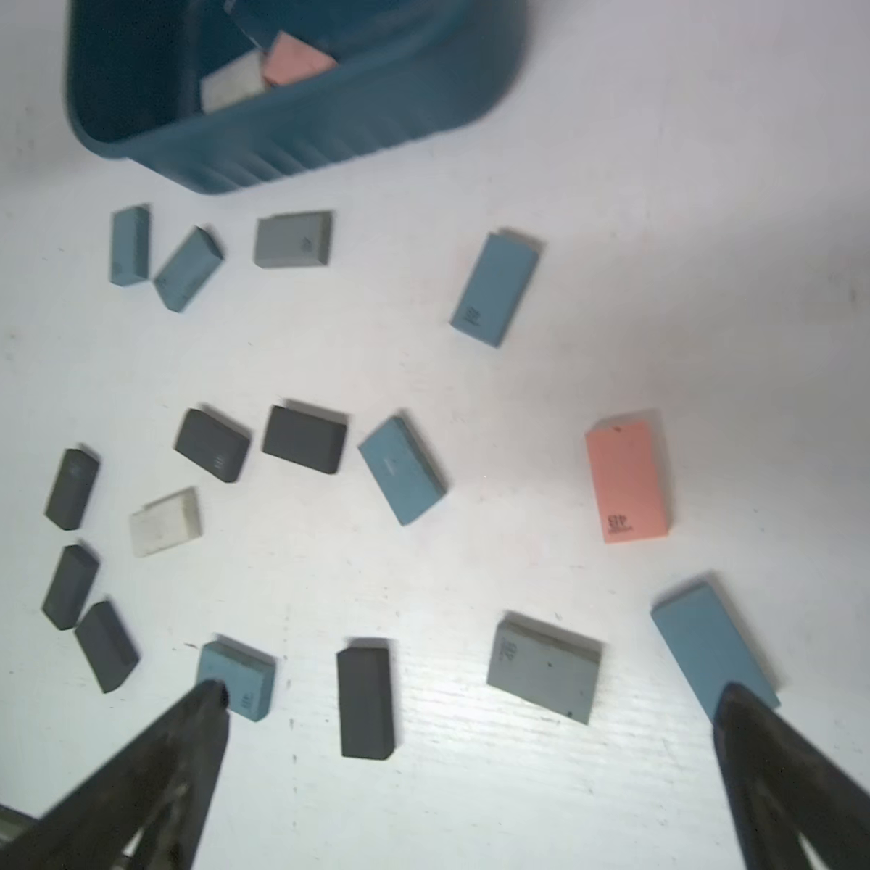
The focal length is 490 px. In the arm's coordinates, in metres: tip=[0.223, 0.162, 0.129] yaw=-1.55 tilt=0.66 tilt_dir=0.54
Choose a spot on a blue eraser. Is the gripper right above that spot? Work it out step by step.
Blue eraser: pixel (696, 626)
Spot straight below the gripper: (565, 587)
Gap right in the picture ≈ 0.050 m
Gap up in the picture ≈ -0.008 m
Picture right, in the arm's axes = (cos(yaw), sin(yaw)) = (cos(-1.55), sin(-1.55)) = (0.021, -1.000)
Picture up, in the arm's axes = (-sin(yaw), cos(yaw)) = (1.000, 0.021)
Move = gap right * picture right + gap up * picture up = 0.050 * (0.021, -1.000) + (-0.008) * (1.000, 0.021) = (-0.007, -0.050) m
Goal = tip + move = (0.223, 0.162) + (-0.007, -0.050) = (0.216, 0.112) m
Length of the move = sqrt((-0.007)^2 + (-0.050)^2) = 0.050 m
Lined up (within 0.02 m)? 0.050 >= 0.02, so no
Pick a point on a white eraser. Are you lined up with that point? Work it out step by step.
White eraser: pixel (164, 523)
Spot straight below the gripper: (565, 587)
Gap right in the picture ≈ -0.231 m
Gap up in the picture ≈ 0.017 m
Picture right, in the arm's axes = (cos(yaw), sin(yaw)) = (cos(-1.55), sin(-1.55)) = (0.021, -1.000)
Picture up, in the arm's axes = (-sin(yaw), cos(yaw)) = (1.000, 0.021)
Move = gap right * picture right + gap up * picture up = -0.231 * (0.021, -1.000) + 0.017 * (1.000, 0.021) = (0.012, 0.231) m
Goal = tip + move = (0.223, 0.162) + (0.012, 0.231) = (0.235, 0.393) m
Length of the move = sqrt(0.012^2 + 0.231^2) = 0.231 m
Lined up (within 0.02 m)? 0.231 >= 0.02, so no
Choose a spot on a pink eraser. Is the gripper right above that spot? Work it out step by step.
Pink eraser: pixel (618, 445)
Spot straight below the gripper: (565, 587)
Gap right in the picture ≈ 0.023 m
Gap up in the picture ≈ 0.057 m
Picture right, in the arm's axes = (cos(yaw), sin(yaw)) = (cos(-1.55), sin(-1.55)) = (0.021, -1.000)
Picture up, in the arm's axes = (-sin(yaw), cos(yaw)) = (1.000, 0.021)
Move = gap right * picture right + gap up * picture up = 0.023 * (0.021, -1.000) + 0.057 * (1.000, 0.021) = (0.057, -0.022) m
Goal = tip + move = (0.223, 0.162) + (0.057, -0.022) = (0.280, 0.140) m
Length of the move = sqrt(0.057^2 + (-0.022)^2) = 0.061 m
Lined up (within 0.02 m)? 0.061 >= 0.02, so no
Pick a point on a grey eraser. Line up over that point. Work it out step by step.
Grey eraser: pixel (294, 237)
Spot straight below the gripper: (565, 587)
Gap right in the picture ≈ -0.144 m
Gap up in the picture ≈ 0.165 m
Picture right, in the arm's axes = (cos(yaw), sin(yaw)) = (cos(-1.55), sin(-1.55)) = (0.021, -1.000)
Picture up, in the arm's axes = (-sin(yaw), cos(yaw)) = (1.000, 0.021)
Move = gap right * picture right + gap up * picture up = -0.144 * (0.021, -1.000) + 0.165 * (1.000, 0.021) = (0.162, 0.147) m
Goal = tip + move = (0.223, 0.162) + (0.162, 0.147) = (0.385, 0.309) m
Length of the move = sqrt(0.162^2 + 0.147^2) = 0.219 m
Lined up before the move (within 0.02 m)? 0.219 >= 0.02, so no
